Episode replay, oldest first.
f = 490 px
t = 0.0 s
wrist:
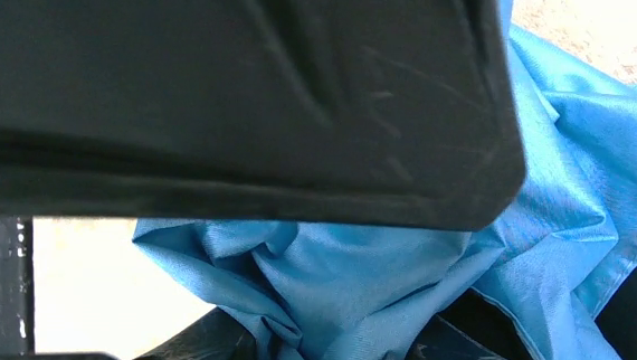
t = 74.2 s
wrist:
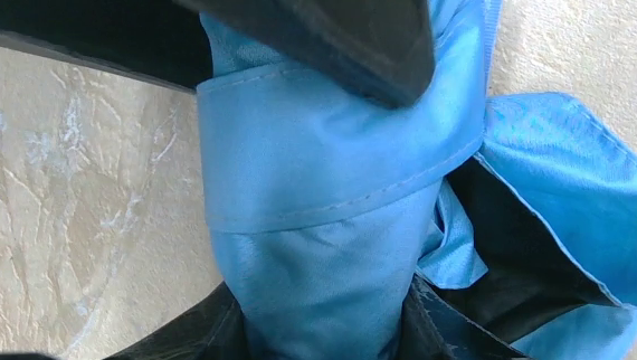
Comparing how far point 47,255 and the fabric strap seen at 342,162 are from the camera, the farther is point 47,255.
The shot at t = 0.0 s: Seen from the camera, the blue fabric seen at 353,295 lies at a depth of 86 millimetres.
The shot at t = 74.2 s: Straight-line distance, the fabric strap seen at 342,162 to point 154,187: 90 millimetres.
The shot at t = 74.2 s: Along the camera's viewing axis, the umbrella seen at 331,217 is 90 millimetres out.
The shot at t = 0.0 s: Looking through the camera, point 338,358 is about 85 millimetres away.
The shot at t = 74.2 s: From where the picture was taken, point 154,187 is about 158 millimetres away.
